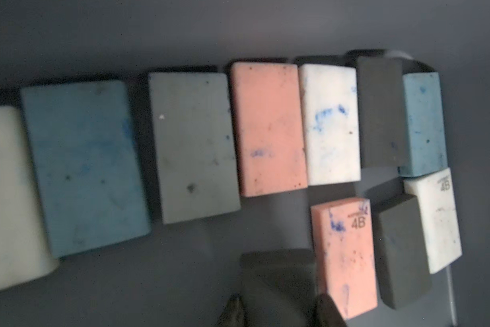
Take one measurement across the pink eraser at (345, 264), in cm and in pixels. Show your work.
Physical size ≈ 4.6 cm
Opposite edges: (339, 200), (350, 318)
Apparent size = √((350 - 339)² + (318 - 200)²) = 119 px
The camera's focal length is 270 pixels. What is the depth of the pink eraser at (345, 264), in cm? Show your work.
Distance from the camera = focal length × physical size / apparent size = 270 × 4.6 / 119 = 10.4 cm
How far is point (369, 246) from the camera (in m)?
0.11
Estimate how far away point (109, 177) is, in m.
0.08
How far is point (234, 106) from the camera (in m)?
0.09
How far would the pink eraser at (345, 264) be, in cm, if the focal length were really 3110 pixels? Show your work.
Distance from the camera = focal length × physical size / apparent size = 3110 × 4.6 / 119 = 120.2 cm
